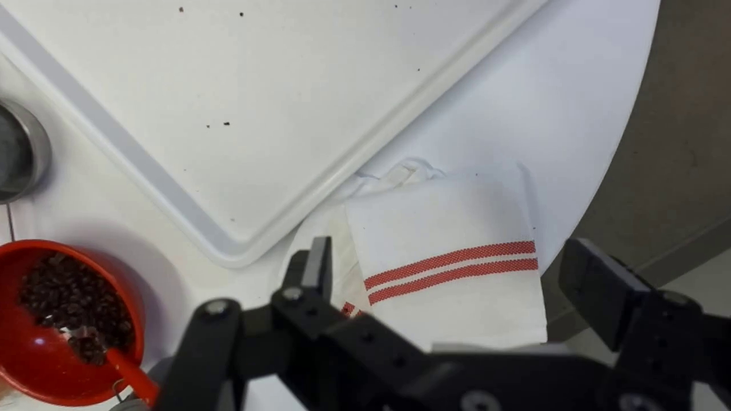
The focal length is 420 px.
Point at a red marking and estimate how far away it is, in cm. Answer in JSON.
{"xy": [476, 270], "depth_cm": 36.1}
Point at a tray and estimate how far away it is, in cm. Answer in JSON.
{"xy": [240, 99], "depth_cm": 35.4}
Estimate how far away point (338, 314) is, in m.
0.108
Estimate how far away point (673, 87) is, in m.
1.063
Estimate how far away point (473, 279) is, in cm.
36.4
